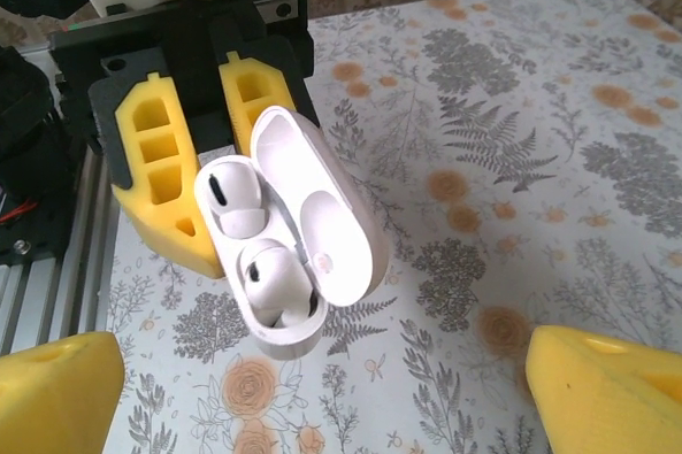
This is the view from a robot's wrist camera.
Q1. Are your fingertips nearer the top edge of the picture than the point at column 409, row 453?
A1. yes

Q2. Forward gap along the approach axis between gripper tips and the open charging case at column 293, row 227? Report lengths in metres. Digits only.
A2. 0.033

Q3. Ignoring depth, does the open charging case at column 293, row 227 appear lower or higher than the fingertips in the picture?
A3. higher

